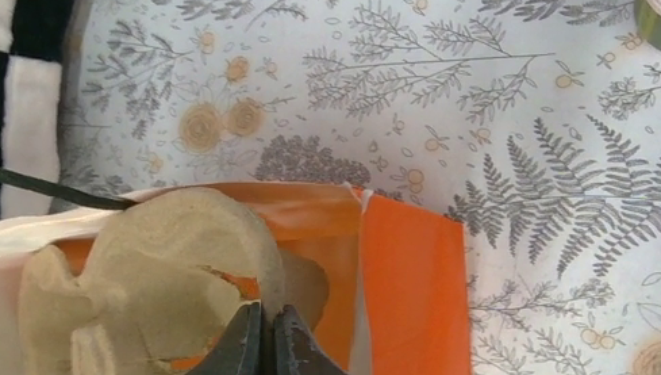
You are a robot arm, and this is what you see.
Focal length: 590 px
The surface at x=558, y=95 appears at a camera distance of 15 in.
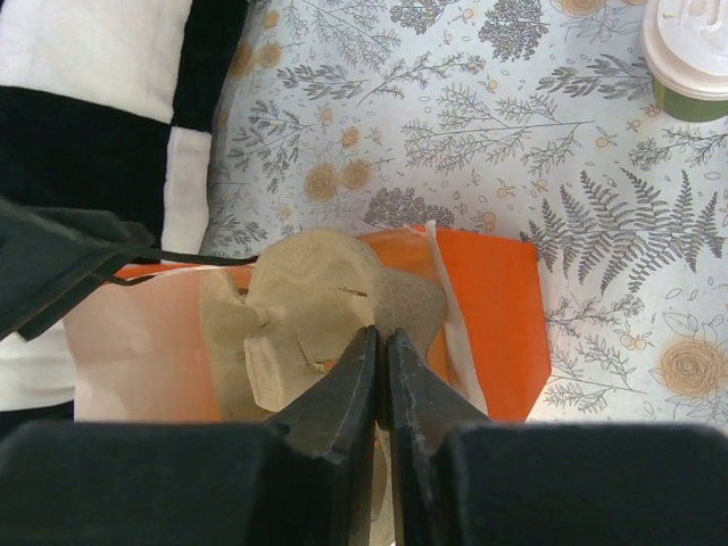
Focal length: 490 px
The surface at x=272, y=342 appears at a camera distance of 7 in.
